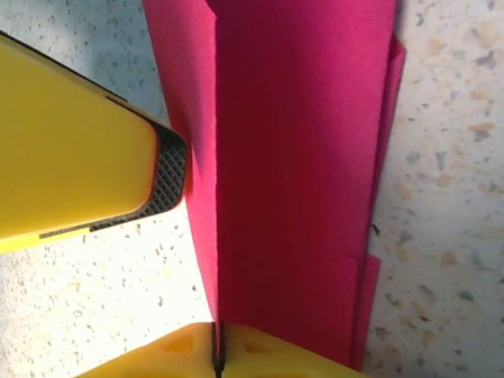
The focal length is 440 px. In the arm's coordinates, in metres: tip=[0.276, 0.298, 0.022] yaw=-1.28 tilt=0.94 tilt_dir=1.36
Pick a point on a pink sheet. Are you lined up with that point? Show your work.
Pink sheet: pixel (271, 5)
Where the gripper would land if lowered vertically: (269, 328)
Offset right in the image ≈ 0.006 m
Offset up in the image ≈ 0.071 m
Image right, in the arm's axes = (cos(yaw), sin(yaw)) = (cos(-1.28), sin(-1.28)) = (0.287, -0.958)
Image up, in the arm's axes = (-sin(yaw), cos(yaw)) = (0.958, 0.287)
Move = offset right × image right + offset up × image up = 0.006 × (0.287, -0.958) + 0.071 × (0.958, 0.287) = (0.070, 0.015) m
Target = tip + move = (0.276, 0.298) + (0.070, 0.015) = (0.346, 0.313) m
Distance to move = √(0.070² + 0.015²) = 0.072 m
Lined up (within 0.02 m)? 0.072 ≥ 0.02, so no
